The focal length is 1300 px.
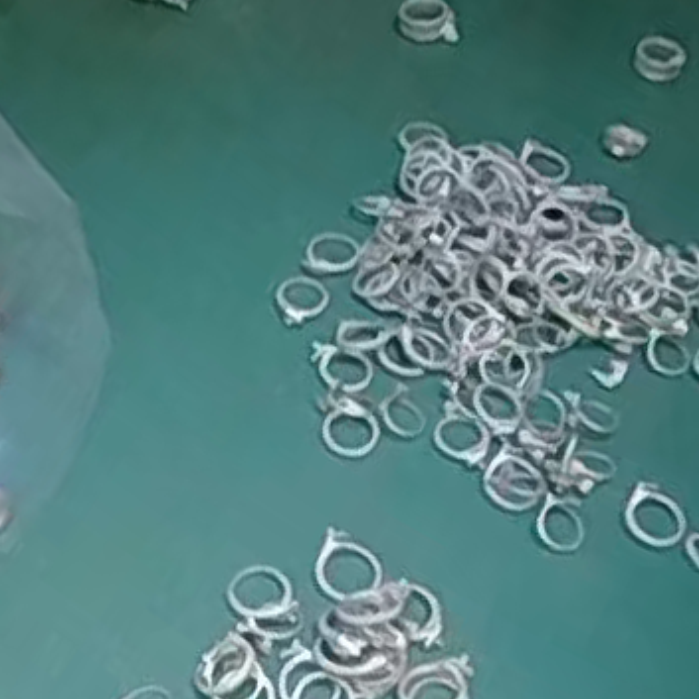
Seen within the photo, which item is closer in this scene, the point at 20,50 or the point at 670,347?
the point at 670,347

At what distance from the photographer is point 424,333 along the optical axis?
0.531 m

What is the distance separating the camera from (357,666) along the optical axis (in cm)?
42.6

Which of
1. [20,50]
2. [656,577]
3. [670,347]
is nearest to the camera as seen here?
[656,577]

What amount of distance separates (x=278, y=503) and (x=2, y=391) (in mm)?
118

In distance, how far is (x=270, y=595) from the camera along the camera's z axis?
0.449 meters

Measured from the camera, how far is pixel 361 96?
663 millimetres

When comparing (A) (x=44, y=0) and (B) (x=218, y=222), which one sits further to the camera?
(A) (x=44, y=0)

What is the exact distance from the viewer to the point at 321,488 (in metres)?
0.484

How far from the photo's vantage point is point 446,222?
0.569 metres

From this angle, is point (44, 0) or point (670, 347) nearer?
point (670, 347)

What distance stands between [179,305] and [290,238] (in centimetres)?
6.4

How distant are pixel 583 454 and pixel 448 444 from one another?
51 millimetres

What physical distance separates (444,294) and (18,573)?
0.207m

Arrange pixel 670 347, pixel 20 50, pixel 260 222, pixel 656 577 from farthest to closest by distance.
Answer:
pixel 20 50 → pixel 260 222 → pixel 670 347 → pixel 656 577

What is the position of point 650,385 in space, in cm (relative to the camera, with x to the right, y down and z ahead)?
(12.0, 1.4, 52.6)

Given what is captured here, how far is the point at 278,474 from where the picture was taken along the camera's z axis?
0.490 m

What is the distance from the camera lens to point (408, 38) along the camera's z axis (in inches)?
26.95

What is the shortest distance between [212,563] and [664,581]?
0.161 metres

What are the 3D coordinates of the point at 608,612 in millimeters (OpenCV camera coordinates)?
(91, 92, 460)

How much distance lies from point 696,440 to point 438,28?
28.1cm

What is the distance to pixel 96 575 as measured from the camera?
45.6 centimetres

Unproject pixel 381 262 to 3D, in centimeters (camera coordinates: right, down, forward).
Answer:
(1.3, -3.7, 55.2)
